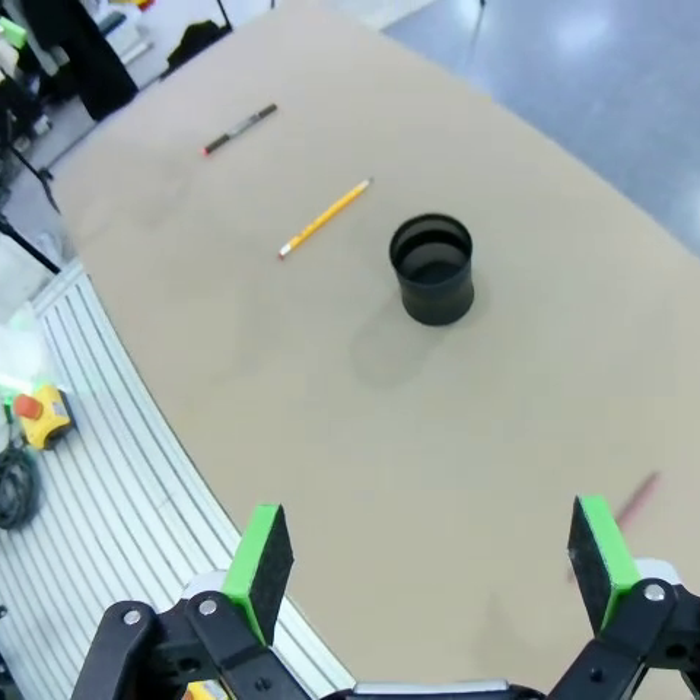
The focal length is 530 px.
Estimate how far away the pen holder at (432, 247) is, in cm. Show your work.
Physical span ≈ 12.1 cm
Edge pixels: (429, 214), (433, 325)
Apparent span = sqrt((433 - 429)^2 + (325 - 214)^2) = 111 px
Depth = focal length * physical span / apparent span = 530 * 12.1 / 111 = 57.8 cm
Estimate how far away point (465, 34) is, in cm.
209.0
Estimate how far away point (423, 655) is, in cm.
47.3
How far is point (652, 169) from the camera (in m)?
1.74
